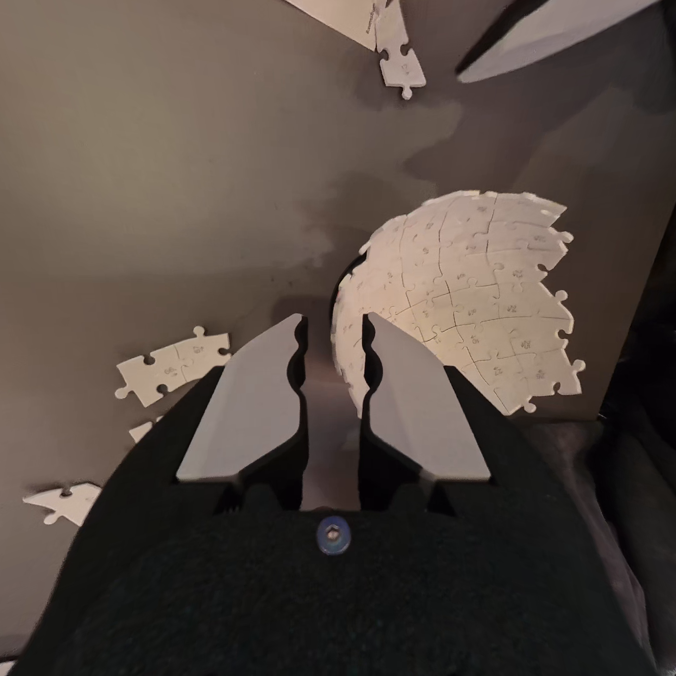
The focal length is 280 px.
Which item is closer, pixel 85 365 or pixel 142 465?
pixel 142 465

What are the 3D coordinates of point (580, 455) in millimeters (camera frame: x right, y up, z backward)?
(261, -126, -305)

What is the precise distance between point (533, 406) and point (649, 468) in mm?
244

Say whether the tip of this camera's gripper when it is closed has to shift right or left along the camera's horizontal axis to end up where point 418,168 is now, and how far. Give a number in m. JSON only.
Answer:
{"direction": "right", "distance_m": 0.054}

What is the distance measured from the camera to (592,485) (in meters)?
0.29

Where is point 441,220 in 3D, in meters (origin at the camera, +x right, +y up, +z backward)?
(0.051, 0.058, -0.139)

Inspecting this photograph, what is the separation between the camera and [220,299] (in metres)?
0.17

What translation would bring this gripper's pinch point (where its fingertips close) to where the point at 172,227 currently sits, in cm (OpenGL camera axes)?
(-8.5, 4.8, -0.4)

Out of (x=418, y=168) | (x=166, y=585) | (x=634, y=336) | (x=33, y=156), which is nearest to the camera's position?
(x=166, y=585)

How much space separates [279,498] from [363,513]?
17.7 centimetres

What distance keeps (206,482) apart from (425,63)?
9.22 inches

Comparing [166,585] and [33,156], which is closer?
[166,585]

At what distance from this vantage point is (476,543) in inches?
1.89

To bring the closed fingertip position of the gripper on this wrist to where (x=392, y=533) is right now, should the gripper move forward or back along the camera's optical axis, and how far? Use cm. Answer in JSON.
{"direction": "back", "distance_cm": 9.4}

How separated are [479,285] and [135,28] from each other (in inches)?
8.20

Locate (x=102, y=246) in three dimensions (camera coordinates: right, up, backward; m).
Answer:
(-0.116, 0.045, -0.140)

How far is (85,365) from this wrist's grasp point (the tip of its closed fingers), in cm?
13.6

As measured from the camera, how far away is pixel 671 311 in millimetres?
334

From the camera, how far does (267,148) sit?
5.99 inches

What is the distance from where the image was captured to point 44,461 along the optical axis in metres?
0.16

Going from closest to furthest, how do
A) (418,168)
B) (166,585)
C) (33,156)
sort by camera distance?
(166,585), (33,156), (418,168)

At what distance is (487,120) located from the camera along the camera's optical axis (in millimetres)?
190

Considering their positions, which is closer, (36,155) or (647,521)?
(36,155)

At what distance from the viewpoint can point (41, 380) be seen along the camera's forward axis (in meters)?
0.15

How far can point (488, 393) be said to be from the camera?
184 mm

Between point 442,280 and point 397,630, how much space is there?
0.17 meters

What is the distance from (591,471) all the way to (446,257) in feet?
1.04
